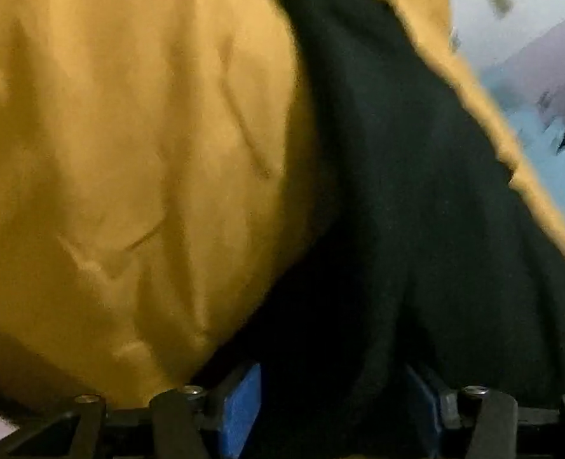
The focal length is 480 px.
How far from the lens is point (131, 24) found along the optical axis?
149mm

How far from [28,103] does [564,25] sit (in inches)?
93.19

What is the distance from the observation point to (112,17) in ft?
0.475

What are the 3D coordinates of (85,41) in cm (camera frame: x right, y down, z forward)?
(-6.6, -6.2, 13.9)

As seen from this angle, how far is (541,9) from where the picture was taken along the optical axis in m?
2.162

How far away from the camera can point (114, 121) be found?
150 millimetres

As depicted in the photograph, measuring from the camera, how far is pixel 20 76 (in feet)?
0.413

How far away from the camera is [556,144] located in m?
2.029

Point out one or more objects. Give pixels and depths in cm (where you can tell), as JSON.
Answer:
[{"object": "mustard-yellow bedspread", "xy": [70, 101], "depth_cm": 13.6}, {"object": "black garment", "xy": [400, 164]}]

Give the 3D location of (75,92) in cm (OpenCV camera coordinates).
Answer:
(-6.7, -4.4, 13.7)

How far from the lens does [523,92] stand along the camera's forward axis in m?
2.128

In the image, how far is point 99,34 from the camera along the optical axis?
0.142 meters
